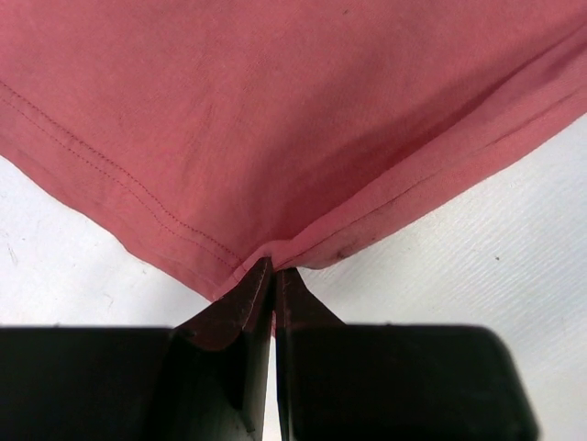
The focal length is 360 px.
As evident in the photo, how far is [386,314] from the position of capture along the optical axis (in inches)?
7.34

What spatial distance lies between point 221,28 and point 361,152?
0.076 meters

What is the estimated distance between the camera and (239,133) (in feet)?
0.513

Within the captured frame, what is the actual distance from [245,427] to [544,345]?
0.184m

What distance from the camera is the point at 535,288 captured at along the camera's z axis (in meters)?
0.177

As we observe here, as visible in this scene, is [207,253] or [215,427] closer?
[215,427]

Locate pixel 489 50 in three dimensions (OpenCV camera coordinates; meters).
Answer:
(0.077, -0.068, 0.137)

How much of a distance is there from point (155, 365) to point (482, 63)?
0.158 m

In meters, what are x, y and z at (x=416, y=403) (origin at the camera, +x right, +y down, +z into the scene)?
(0.011, 0.015, 0.030)

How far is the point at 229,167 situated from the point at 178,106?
0.034 meters

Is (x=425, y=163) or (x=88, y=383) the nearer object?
(x=88, y=383)

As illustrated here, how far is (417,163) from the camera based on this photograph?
0.153m

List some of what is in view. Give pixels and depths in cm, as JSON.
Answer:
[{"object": "red t-shirt", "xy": [275, 111], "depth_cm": 15.2}]

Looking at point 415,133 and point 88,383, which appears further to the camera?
point 415,133

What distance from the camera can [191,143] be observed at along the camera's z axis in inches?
6.27

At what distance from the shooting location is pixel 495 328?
0.186m

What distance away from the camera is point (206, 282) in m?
0.181

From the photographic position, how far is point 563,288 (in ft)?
0.578
